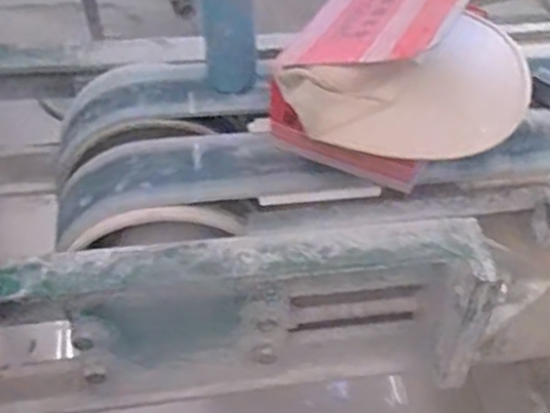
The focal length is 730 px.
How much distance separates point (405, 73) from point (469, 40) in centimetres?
10.1

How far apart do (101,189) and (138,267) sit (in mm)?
133

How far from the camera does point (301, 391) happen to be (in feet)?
5.05

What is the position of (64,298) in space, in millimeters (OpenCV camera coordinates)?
(-227, 101, 791)

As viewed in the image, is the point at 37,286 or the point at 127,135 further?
the point at 127,135

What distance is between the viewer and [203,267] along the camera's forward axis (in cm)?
81.5

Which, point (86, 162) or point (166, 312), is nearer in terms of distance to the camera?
point (166, 312)

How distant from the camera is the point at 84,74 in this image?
3.610ft

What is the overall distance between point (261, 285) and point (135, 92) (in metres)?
0.35

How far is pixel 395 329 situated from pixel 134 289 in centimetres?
35.6

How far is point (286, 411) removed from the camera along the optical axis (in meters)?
1.54

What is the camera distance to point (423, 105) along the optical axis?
79.0 centimetres

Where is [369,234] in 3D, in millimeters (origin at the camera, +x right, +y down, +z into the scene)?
(112, 34, 848)

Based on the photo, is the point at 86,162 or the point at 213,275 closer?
the point at 213,275

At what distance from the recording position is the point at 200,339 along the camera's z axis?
872 millimetres

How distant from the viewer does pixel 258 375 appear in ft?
3.16

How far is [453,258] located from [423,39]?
0.24 m

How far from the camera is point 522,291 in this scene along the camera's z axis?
0.92 m

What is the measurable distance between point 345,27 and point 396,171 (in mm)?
181

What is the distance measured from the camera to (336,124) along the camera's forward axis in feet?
2.52

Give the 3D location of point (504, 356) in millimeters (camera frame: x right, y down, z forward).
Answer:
(340, 222, 1040)
